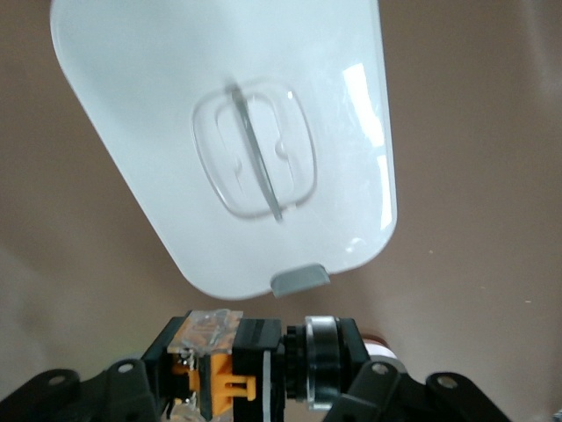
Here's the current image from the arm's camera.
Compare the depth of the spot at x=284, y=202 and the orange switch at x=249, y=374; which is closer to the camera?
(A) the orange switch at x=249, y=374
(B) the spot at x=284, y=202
(A) the orange switch at x=249, y=374
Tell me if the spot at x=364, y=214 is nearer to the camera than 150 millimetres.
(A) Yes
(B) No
(B) No
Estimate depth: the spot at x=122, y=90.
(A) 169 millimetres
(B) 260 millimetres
(B) 260 millimetres
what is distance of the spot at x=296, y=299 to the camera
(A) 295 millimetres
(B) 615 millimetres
(B) 615 millimetres
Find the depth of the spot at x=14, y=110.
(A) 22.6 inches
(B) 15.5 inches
(B) 15.5 inches
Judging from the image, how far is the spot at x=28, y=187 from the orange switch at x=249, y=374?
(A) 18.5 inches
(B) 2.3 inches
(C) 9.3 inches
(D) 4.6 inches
(A) 18.5 inches
